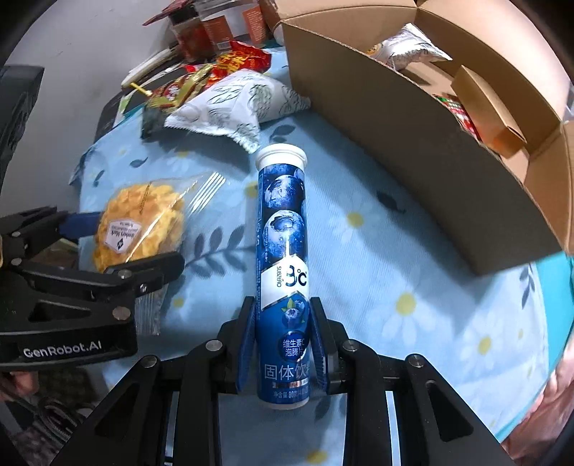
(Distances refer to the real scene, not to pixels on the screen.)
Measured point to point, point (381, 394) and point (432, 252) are 0.117 meters apart.
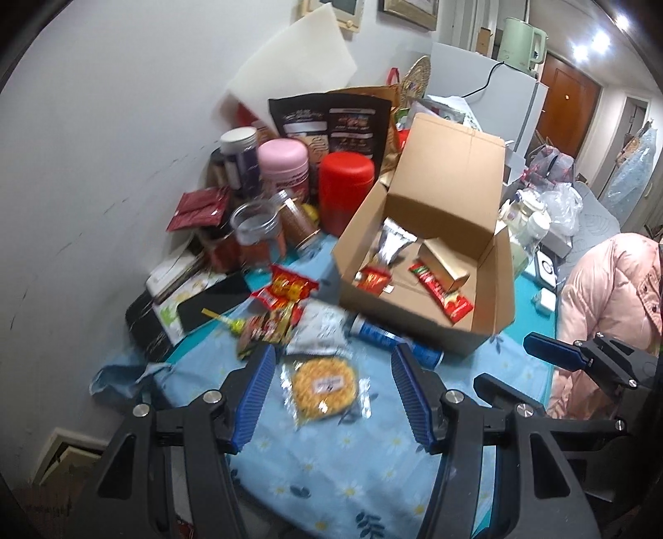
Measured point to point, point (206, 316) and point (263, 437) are 0.218 meters apart.
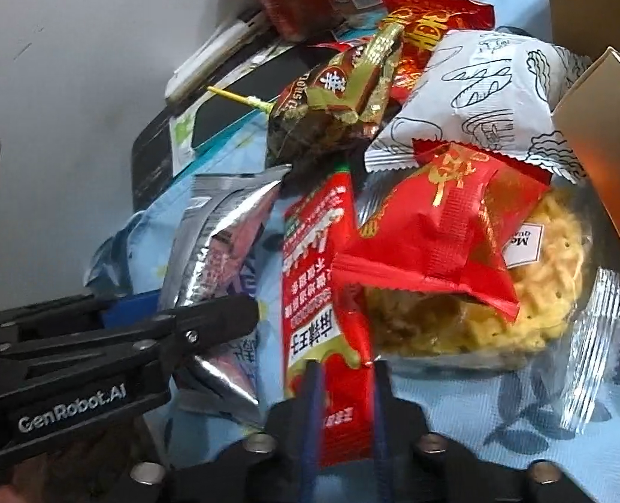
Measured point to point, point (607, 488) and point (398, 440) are 0.088 meters apart.
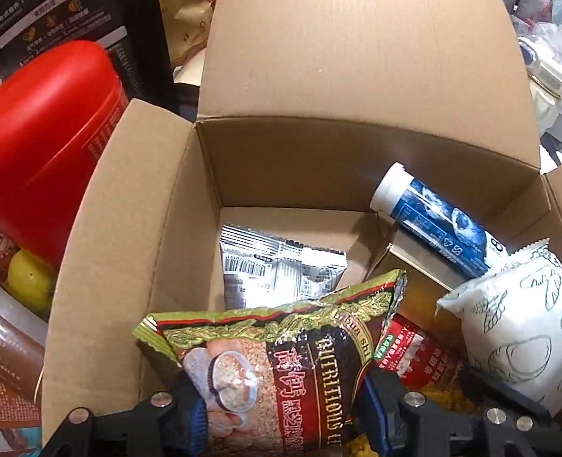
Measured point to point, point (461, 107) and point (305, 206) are 0.130 meters apart.
